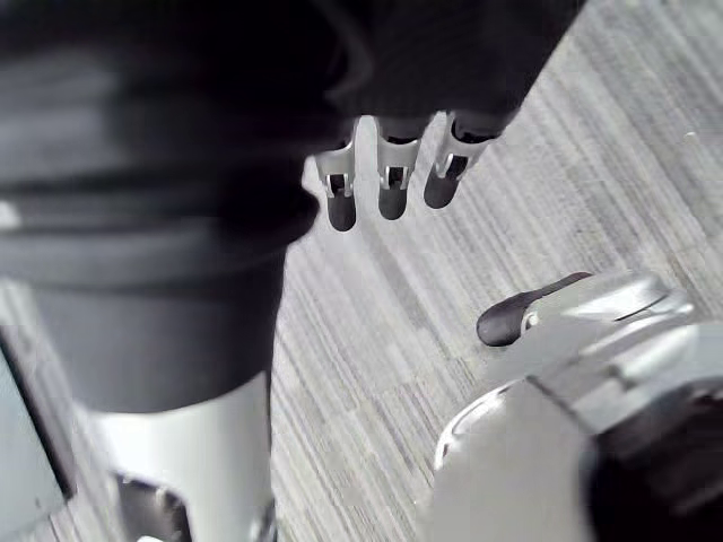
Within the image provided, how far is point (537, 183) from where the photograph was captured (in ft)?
1.771

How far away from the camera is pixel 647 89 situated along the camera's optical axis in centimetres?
49.1

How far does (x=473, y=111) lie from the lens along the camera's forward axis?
10.6 centimetres

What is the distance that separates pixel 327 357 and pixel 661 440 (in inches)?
22.60

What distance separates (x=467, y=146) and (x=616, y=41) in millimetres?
585

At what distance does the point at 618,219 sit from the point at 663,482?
53.1cm

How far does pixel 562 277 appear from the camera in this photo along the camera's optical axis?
1.773 feet

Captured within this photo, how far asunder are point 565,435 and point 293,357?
58.6cm

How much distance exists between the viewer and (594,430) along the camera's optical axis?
138 millimetres

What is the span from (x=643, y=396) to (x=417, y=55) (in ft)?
0.496

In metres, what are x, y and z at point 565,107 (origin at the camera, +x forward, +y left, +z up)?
(0.523, -0.327, 0.275)

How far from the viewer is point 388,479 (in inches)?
25.05

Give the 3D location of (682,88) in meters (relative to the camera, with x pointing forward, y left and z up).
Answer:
(0.478, -0.475, 0.286)

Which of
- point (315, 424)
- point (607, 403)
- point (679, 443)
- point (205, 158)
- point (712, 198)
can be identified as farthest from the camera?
point (315, 424)

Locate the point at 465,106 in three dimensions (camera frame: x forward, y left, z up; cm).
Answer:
(9.9, -3.3, 5.2)

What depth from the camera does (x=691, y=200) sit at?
0.487 m

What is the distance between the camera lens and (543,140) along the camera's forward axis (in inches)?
21.02

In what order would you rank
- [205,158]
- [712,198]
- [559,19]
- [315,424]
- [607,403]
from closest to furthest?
[205,158]
[559,19]
[607,403]
[712,198]
[315,424]

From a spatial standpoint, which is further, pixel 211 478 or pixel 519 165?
pixel 519 165

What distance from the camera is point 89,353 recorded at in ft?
0.156

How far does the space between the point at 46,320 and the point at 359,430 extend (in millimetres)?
665

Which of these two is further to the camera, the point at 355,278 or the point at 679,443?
the point at 355,278
